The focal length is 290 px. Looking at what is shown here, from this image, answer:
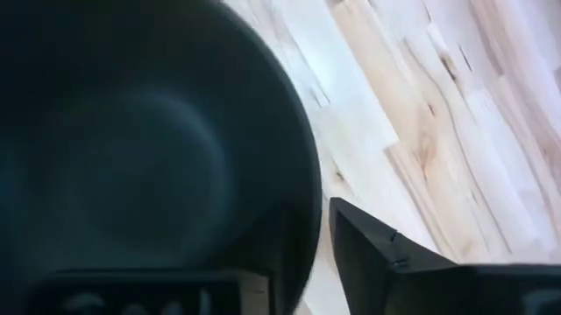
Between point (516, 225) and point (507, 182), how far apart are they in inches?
2.04

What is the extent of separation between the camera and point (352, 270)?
0.273 ft

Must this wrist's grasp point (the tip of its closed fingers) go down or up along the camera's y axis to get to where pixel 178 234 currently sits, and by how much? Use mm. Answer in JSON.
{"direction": "down", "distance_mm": 23}

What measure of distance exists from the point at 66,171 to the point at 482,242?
39.0 centimetres

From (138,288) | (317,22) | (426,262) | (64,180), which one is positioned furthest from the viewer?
(317,22)

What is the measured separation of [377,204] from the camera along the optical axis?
30.2 centimetres

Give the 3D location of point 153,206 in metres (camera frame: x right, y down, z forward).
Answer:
(-0.069, 0.026, 0.154)

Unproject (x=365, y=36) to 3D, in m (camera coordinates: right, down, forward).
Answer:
(0.084, -0.123, 0.282)

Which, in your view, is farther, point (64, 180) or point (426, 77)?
point (426, 77)

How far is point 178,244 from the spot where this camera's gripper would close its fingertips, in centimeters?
8.6

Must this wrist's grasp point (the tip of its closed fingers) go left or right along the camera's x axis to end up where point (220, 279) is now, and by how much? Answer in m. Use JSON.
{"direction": "left", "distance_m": 0.018}

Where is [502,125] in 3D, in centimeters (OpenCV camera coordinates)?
(23.9, -3.6, 30.4)

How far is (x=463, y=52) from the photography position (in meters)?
0.291

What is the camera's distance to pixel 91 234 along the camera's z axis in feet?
0.493

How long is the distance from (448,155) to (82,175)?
323mm

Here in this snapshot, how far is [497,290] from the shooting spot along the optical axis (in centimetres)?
3.5

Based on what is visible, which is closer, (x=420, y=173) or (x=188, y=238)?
(x=188, y=238)

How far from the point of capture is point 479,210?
312 mm

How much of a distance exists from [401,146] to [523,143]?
0.140m

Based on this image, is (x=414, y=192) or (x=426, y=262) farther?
(x=414, y=192)

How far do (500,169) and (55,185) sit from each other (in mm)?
394

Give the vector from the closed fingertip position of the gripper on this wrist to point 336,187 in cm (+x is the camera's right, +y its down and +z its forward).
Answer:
(4.7, 1.1, 18.7)

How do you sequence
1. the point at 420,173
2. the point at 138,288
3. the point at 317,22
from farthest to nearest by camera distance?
1. the point at 420,173
2. the point at 317,22
3. the point at 138,288

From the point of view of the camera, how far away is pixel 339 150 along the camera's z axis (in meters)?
0.292

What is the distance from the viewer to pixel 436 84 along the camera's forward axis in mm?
293

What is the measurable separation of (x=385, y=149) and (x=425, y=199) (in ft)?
0.239

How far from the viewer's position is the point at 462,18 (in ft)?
0.943
